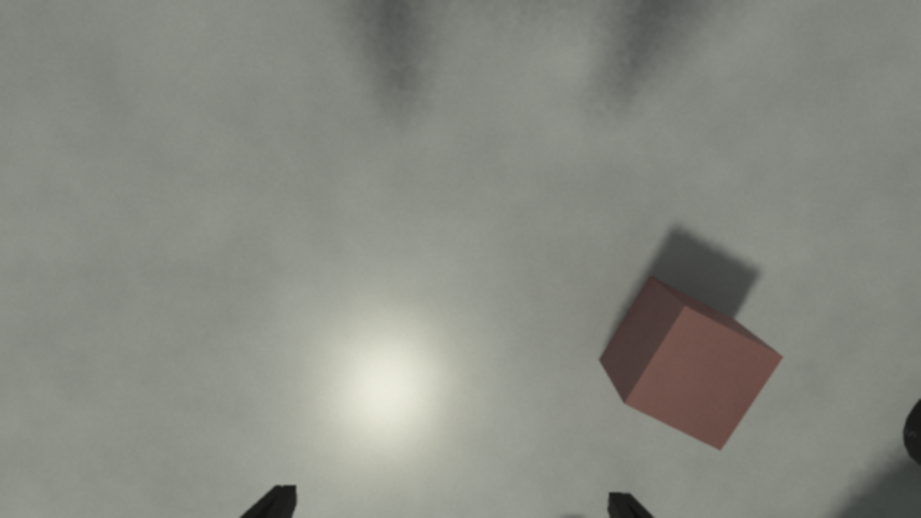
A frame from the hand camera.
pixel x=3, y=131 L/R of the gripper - left
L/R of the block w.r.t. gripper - right
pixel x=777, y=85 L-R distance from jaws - right: 11.7cm
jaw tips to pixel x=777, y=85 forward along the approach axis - 13.3cm
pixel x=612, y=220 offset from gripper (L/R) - right: 5.9cm
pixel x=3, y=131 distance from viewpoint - 24.0cm
